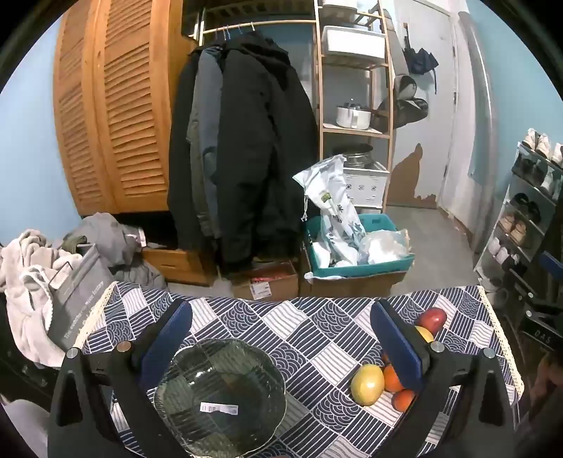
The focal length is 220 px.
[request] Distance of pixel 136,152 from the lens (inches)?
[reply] The camera is 25.0 in from pixel 136,152.
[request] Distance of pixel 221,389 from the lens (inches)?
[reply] The camera is 13.0 in from pixel 221,389.
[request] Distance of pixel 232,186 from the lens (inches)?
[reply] The camera is 22.7 in from pixel 232,186.
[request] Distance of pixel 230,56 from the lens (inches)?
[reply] The camera is 18.2 in from pixel 230,56.
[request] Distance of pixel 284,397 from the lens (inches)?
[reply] The camera is 11.8 in from pixel 284,397.
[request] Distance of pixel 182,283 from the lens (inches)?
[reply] The camera is 40.1 in from pixel 182,283.
